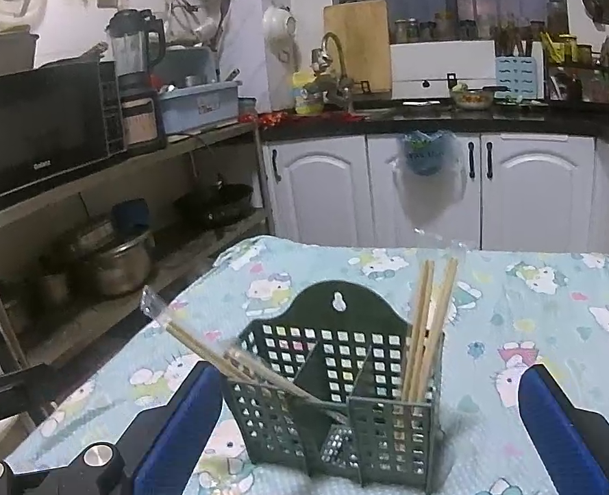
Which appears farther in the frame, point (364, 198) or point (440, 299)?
point (364, 198)

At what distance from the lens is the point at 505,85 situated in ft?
5.296

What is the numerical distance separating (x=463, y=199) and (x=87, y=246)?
1.230 metres

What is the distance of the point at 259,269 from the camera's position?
2.543 feet

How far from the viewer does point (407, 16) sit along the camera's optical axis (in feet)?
5.975

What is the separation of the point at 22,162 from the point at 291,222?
1.125 metres

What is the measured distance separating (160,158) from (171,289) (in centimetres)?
39.8

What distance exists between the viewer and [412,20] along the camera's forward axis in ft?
5.817

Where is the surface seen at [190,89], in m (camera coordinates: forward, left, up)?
(1.298, 0.393, 0.519)

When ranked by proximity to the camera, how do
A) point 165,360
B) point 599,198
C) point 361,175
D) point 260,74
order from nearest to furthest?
point 165,360, point 599,198, point 361,175, point 260,74

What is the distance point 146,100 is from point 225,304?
745 millimetres

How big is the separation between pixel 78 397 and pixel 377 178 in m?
1.258

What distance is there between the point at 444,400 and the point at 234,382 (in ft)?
0.718

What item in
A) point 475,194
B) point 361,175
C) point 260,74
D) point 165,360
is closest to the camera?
point 165,360

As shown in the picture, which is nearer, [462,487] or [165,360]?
[462,487]

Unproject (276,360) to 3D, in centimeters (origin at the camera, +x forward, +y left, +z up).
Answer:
(39.4, 2.9, -10.7)

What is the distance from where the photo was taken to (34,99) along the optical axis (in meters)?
0.765

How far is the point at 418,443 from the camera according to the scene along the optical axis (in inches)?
11.19

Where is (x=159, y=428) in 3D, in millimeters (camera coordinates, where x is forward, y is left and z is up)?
(87, 35, -41)

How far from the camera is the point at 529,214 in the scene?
51.93 inches

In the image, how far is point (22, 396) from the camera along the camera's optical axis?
181 mm

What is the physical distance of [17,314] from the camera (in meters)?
0.952

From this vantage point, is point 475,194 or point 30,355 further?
point 475,194
